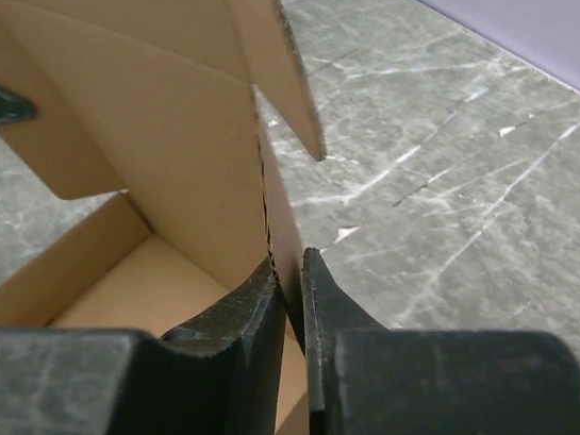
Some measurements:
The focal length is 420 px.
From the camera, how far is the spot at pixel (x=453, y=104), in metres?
It's 0.442 m away.
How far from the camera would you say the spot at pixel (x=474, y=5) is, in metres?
Its depth is about 0.493 m.
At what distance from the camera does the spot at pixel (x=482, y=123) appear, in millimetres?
About 419 mm from the camera.
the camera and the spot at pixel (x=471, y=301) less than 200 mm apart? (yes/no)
no
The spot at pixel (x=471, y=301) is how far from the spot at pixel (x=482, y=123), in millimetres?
approx 195 mm
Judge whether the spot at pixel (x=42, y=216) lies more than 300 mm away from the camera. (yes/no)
yes
